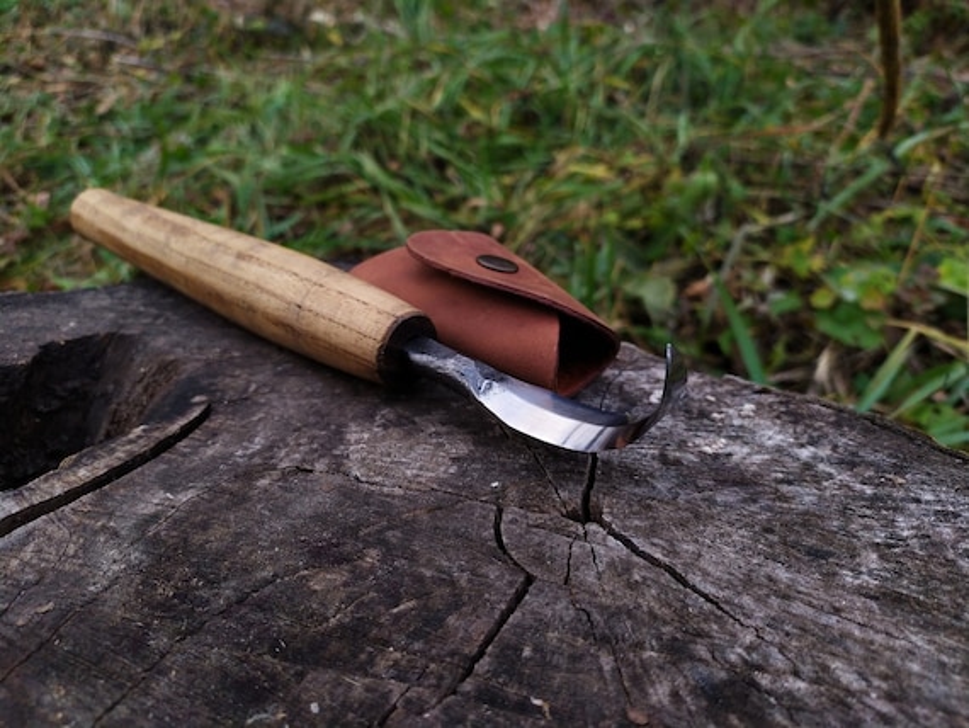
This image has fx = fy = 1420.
the leather sheath seen at (495, 308) depth value - 397 mm
the polished blade seen at (544, 403) depth value - 360 mm
